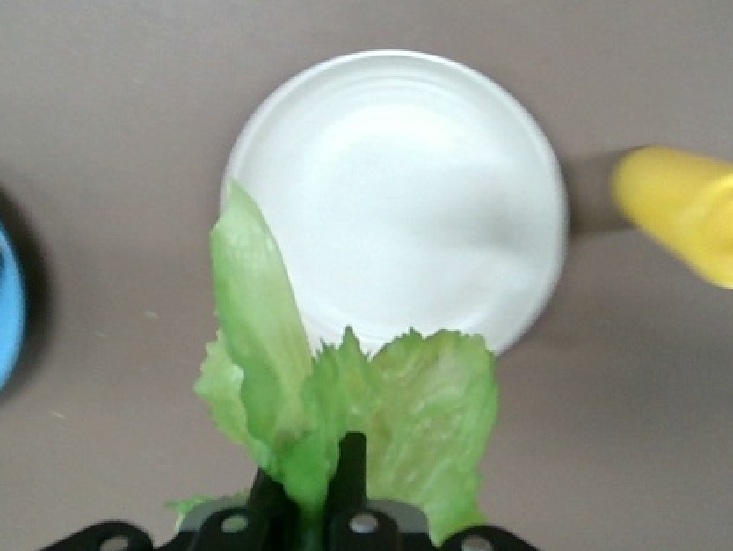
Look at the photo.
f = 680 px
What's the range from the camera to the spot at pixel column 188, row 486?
approx. 19.5 inches
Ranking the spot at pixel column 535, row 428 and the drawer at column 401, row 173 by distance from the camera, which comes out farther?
not in frame
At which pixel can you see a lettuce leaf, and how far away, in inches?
column 326, row 409, 6.1 inches
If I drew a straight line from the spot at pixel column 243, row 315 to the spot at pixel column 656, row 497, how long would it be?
approx. 15.5 inches
